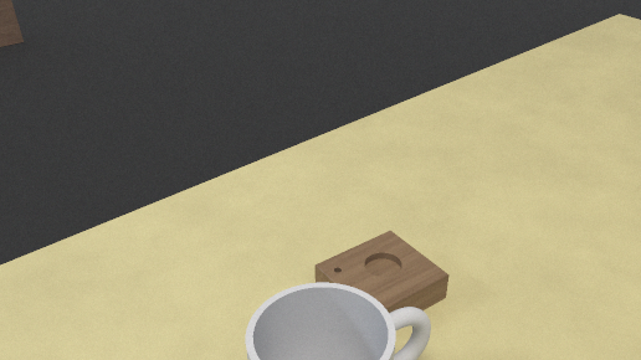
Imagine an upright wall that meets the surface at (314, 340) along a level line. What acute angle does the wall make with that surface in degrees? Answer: 5
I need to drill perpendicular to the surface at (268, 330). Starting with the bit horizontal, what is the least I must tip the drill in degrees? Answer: 1
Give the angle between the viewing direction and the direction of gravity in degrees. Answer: 58
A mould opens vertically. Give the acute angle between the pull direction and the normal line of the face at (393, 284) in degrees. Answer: 0
